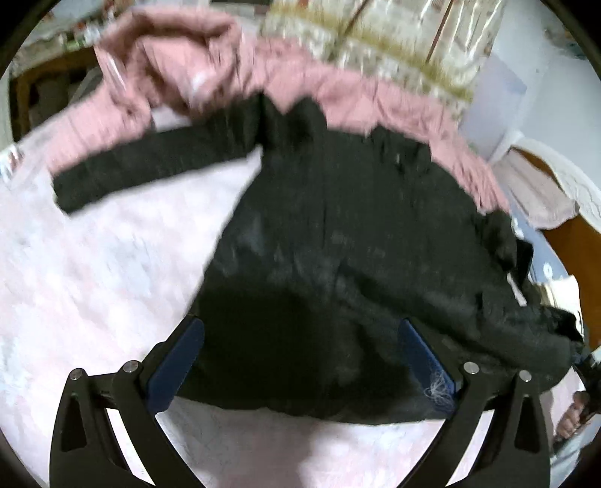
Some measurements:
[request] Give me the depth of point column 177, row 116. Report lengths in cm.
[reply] 35.7 centimetres from the camera.
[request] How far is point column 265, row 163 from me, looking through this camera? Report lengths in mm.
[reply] Roughly 300 millimetres from the viewpoint.
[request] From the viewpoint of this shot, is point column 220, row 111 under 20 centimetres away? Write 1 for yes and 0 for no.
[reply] 0
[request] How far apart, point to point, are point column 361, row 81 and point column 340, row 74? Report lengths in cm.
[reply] My estimate is 6.8 centimetres.
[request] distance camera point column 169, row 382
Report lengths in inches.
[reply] It's roughly 2.6 inches from the lens.
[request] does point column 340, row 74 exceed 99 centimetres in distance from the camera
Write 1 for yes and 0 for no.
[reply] 0
